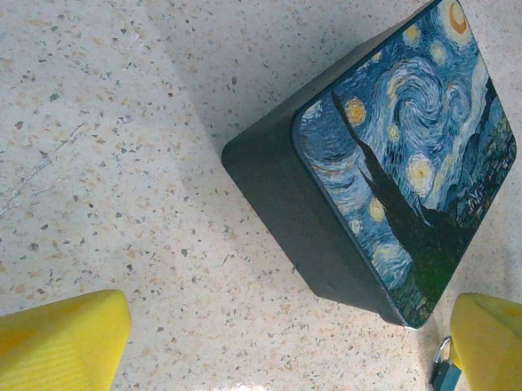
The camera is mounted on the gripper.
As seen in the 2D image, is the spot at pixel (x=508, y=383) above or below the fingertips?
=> below
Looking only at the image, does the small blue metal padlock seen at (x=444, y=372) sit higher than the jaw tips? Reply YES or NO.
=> NO
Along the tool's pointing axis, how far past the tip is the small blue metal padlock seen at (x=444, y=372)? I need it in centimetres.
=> 12.2
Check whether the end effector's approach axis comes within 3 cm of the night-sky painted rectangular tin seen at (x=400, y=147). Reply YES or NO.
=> NO
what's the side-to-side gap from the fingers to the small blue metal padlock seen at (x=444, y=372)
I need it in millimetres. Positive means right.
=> +133
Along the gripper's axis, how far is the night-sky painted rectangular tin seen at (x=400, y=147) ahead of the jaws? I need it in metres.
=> 0.099
